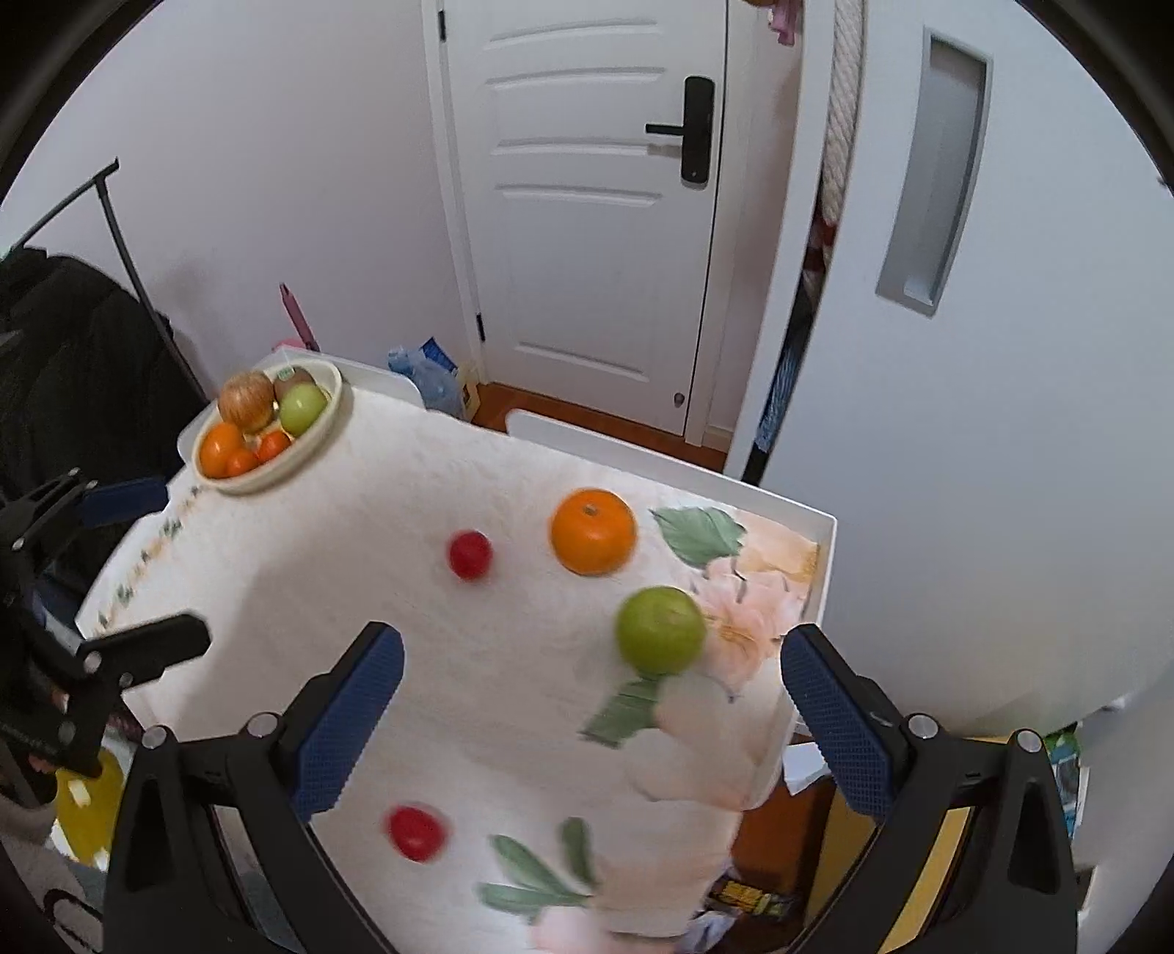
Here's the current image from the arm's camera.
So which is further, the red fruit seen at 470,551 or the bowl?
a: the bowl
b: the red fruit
a: the bowl

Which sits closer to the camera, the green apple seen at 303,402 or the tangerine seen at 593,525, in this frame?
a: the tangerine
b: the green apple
a: the tangerine

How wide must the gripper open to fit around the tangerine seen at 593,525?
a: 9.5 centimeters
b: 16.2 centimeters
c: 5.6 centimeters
c: 5.6 centimeters

